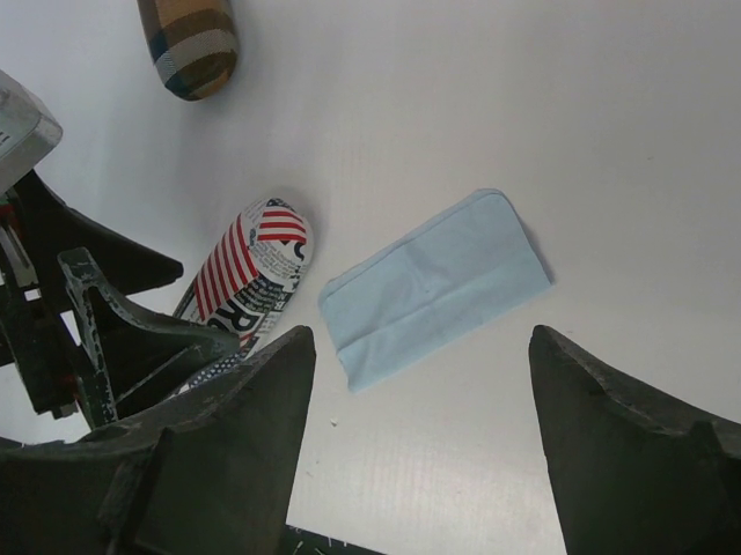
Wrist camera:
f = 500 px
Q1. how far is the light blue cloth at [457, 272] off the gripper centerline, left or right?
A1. Right: 2.0 cm.

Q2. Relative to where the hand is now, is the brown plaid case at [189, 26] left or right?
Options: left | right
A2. left

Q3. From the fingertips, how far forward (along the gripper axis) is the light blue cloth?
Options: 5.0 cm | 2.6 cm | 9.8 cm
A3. 9.8 cm

